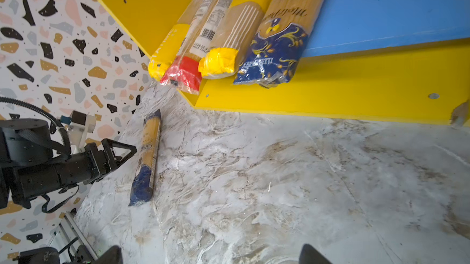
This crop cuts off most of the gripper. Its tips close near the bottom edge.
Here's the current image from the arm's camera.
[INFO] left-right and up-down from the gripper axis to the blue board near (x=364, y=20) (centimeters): right by 18.1, up by 12.0
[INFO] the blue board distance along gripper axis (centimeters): 18.7
